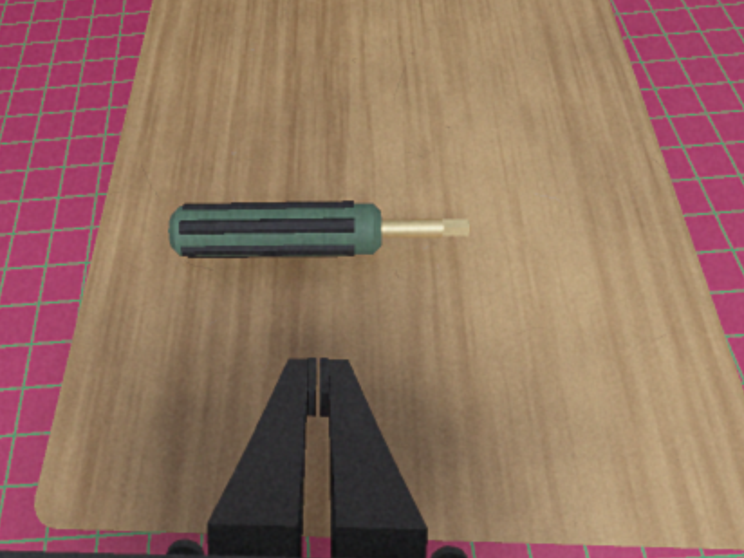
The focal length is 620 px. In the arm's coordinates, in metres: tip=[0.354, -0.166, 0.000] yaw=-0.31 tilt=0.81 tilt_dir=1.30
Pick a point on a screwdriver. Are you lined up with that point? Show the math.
Screwdriver: at (293, 230)
Going straight down, the gripper lands at: (324, 420)
Error right in the image: about -0.011 m
Error up in the image: about 0.063 m
Image right, in the arm's axes = (cos(yaw), sin(yaw)) = (cos(-0.31), sin(-0.31)) = (0.952, -0.305)
Image up, in the arm's axes = (-sin(yaw), cos(yaw)) = (0.305, 0.952)
Move = error right * image right + error up * image up = -0.011 * (0.952, -0.305) + 0.063 * (0.305, 0.952) = (0.009, 0.063) m
Goal = tip + move = (0.354, -0.166) + (0.009, 0.063) = (0.363, -0.103) m
Length of the move = sqrt(0.009^2 + 0.063^2) = 0.064 m
Lined up (within 0.02 m)? 0.064 >= 0.02, so no
